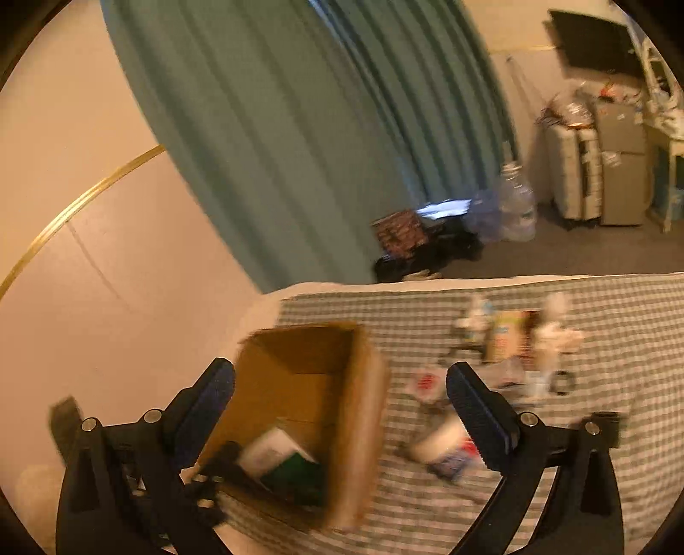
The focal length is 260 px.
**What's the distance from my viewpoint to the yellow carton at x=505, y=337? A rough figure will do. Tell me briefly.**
Maybe 14 inches.

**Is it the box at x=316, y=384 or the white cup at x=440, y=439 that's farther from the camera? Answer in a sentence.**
The box is further.

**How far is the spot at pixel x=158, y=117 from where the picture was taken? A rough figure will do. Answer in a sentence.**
It's 21 inches away.

